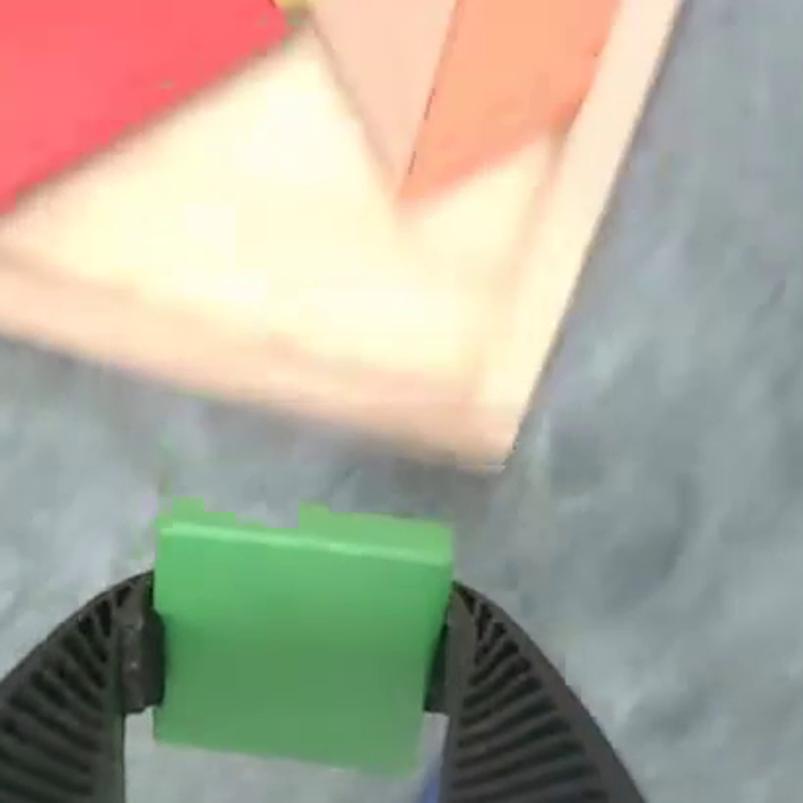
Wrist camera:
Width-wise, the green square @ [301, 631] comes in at 3.8 cm.
